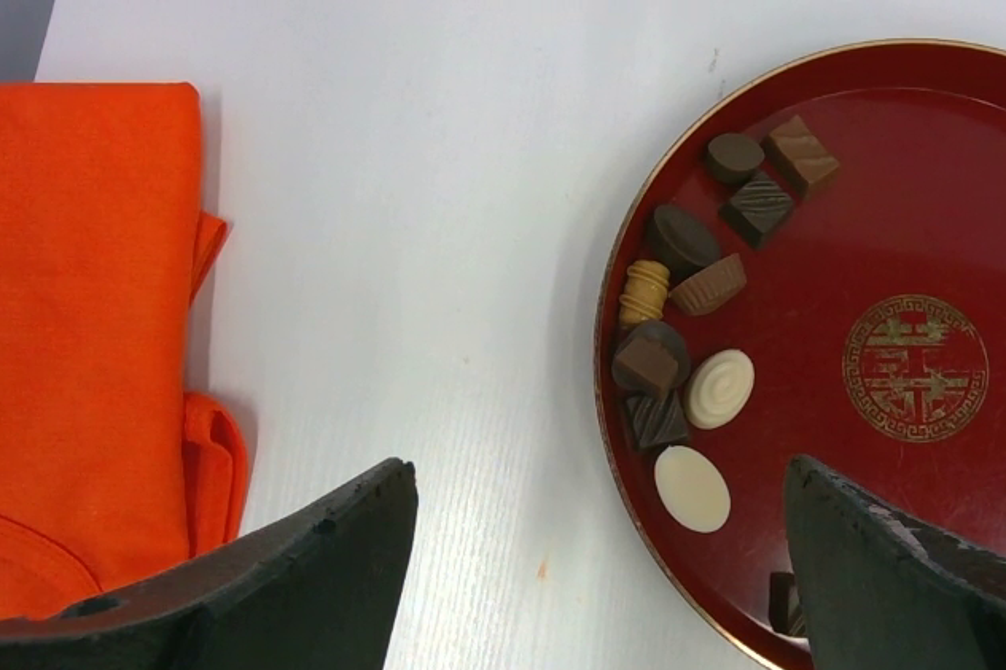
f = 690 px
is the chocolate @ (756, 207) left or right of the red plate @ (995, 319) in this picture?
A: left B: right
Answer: A
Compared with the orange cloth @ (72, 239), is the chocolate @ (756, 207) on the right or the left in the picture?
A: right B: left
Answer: A
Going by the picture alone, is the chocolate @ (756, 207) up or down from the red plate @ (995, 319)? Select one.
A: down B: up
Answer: B
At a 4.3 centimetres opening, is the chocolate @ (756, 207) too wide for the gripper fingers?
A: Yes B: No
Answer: B
